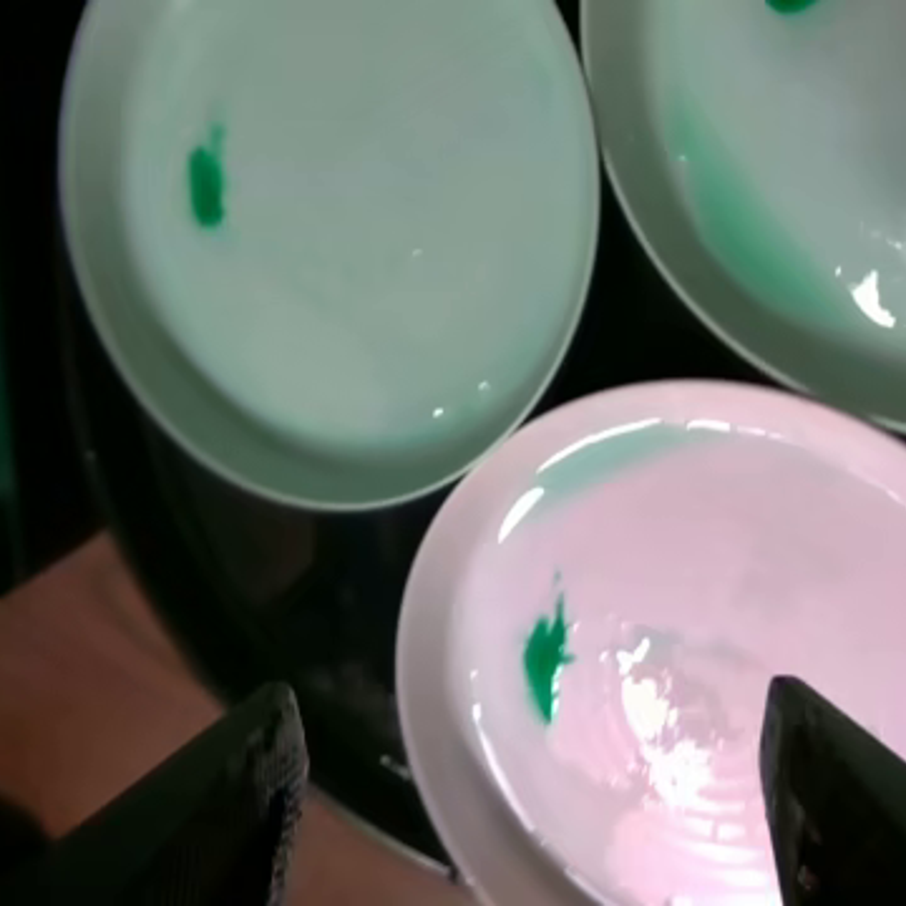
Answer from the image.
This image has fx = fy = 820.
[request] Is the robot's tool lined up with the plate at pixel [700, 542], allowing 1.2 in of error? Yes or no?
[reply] No.
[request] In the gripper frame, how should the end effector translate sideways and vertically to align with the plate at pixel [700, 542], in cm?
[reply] 5.0 cm right, then 4.5 cm down.
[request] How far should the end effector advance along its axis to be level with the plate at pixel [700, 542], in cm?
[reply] 12.2 cm.
